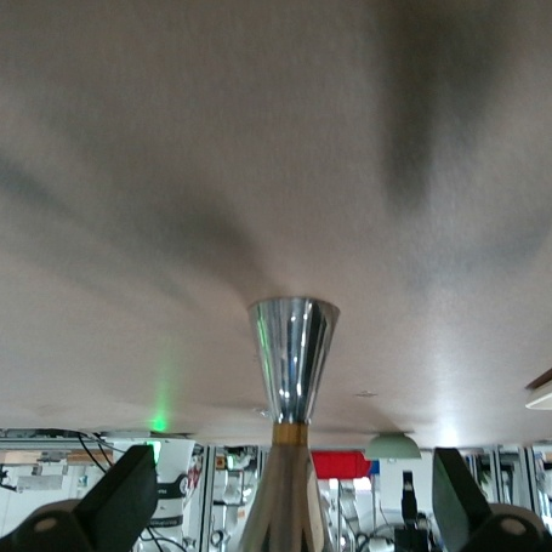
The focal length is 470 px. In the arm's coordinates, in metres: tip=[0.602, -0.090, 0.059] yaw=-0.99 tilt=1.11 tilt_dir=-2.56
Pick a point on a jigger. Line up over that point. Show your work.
Jigger: pixel (292, 351)
Where the gripper would land: (294, 474)
Offset right in the picture: about -0.002 m
Offset up in the picture: about -0.014 m, after correcting for the viewing angle (in raw pixels, the point is above the landing spot)
Picture right, in the arm's axes = (cos(yaw), sin(yaw)) = (cos(-0.99), sin(-0.99)) = (0.549, -0.836)
Picture up, in the arm's axes = (-sin(yaw), cos(yaw)) = (0.836, 0.549)
Move = offset right * picture right + offset up * picture up = -0.002 * (0.549, -0.836) + (-0.014) * (0.836, 0.549) = (-0.013, -0.006) m
New position = tip + move = (0.602, -0.090) + (-0.013, -0.006) = (0.589, -0.096) m
Length of the move = sqrt((-0.013)^2 + (-0.006)^2) = 0.014 m
Already lined up (within 0.02 m)? 0.014 < 0.02, so yes
